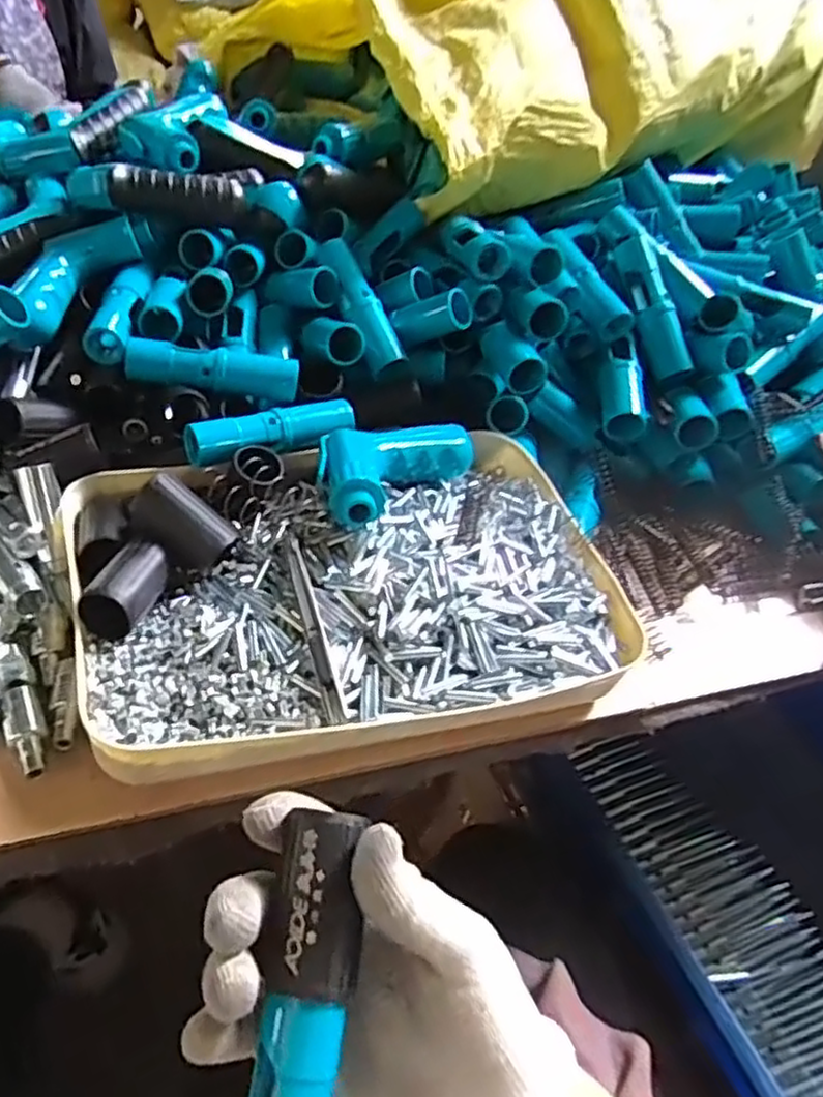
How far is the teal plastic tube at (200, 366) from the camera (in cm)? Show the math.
Edges: (123, 354), (298, 382)
Actual span ≈ 12.5 cm
Apparent span = √((298 - 123)² + (382 - 354)²) = 177 px
Focal length ≈ 740 px
Distance = focal length · actual span / apparent span = 740 · 12.5 / 177 = 52.3 cm
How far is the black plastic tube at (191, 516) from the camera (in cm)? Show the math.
Edges: (138, 491), (222, 558)
Actual span ≈ 6.6 cm
Apparent span = √((222 - 138)² + (558 - 491)²) = 107 px
Distance = focal length · actual span / apparent span = 740 · 6.6 / 107 = 45.6 cm
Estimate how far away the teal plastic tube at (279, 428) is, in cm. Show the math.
Edges: (184, 447), (355, 417)
Actual span ≈ 12.0 cm
Apparent span = √((355 - 184)² + (447 - 417)²) = 174 px
Distance = focal length · actual span / apparent span = 740 · 12.0 / 174 = 51.0 cm
